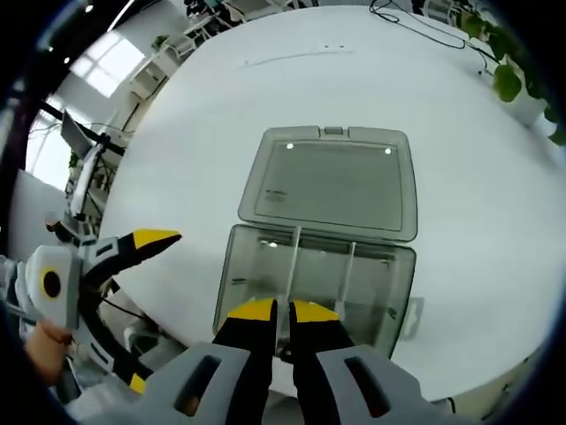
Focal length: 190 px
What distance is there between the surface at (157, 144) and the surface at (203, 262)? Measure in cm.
34.4 cm

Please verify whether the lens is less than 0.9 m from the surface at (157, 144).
yes

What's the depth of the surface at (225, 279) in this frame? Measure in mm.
161 mm

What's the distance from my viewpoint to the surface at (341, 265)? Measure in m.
0.172 m

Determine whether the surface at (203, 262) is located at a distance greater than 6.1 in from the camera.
yes

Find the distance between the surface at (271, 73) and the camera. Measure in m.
0.291 m

